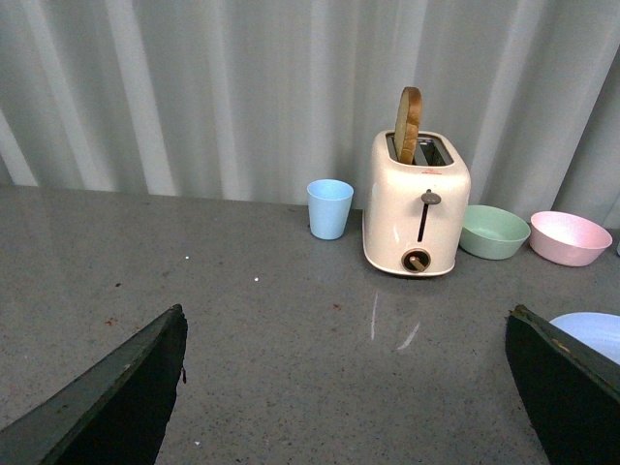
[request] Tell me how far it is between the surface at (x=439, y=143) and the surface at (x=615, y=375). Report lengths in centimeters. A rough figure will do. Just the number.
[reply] 59
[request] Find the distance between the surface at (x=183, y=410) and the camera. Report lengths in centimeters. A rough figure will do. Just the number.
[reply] 38
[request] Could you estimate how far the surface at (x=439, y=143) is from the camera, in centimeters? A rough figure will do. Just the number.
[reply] 62
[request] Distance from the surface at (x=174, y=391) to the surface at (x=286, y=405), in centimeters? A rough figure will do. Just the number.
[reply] 33
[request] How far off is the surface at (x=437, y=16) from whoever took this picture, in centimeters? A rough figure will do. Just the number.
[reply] 60
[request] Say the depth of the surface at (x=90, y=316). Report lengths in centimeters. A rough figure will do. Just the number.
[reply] 49
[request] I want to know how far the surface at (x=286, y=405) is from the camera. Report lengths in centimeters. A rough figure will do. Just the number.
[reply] 39
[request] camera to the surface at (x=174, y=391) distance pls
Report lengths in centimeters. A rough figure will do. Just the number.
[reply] 9
